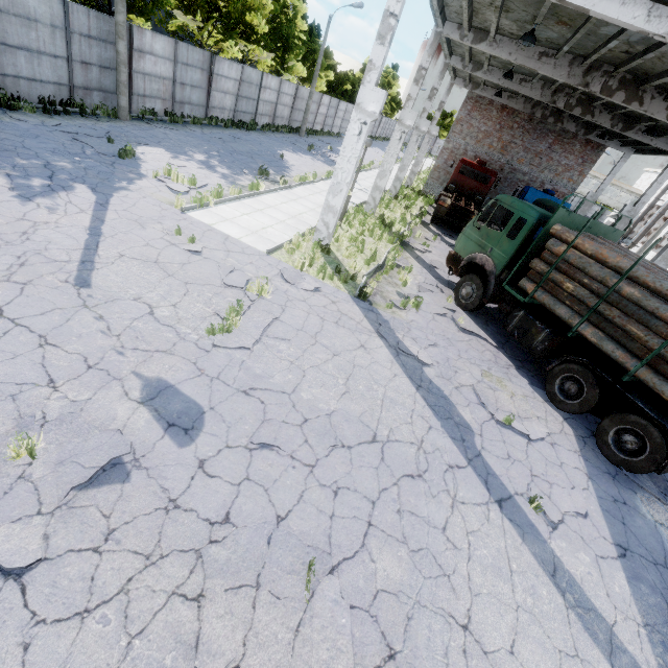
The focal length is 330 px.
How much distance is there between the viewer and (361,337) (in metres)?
8.21

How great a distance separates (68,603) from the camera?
3.09m

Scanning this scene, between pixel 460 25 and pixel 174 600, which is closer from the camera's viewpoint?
pixel 174 600

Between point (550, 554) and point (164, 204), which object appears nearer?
point (550, 554)

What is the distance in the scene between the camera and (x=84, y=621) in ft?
9.98

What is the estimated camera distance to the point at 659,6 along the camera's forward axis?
7.00 metres

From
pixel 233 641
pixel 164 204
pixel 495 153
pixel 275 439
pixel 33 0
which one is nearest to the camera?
pixel 233 641

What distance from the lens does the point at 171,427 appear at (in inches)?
188

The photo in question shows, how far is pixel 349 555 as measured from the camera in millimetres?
4219

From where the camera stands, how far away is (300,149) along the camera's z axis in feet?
85.6

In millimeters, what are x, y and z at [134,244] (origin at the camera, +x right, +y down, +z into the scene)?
(-4839, -2160, 8086)

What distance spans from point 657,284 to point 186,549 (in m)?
9.45

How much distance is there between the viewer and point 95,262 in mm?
7082

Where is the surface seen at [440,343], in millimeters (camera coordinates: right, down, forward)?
(2975, 276, 9289)

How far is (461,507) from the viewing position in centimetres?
533

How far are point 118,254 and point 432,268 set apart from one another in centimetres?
1124

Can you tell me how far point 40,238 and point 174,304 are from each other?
3290 millimetres

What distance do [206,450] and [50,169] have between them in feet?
34.0

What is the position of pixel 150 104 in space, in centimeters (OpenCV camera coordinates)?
(-998, -1249, 1820)

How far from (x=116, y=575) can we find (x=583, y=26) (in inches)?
613

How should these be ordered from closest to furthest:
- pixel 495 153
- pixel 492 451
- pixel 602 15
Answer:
pixel 492 451, pixel 602 15, pixel 495 153

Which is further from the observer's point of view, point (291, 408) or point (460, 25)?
point (460, 25)

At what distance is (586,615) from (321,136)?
42.5 m
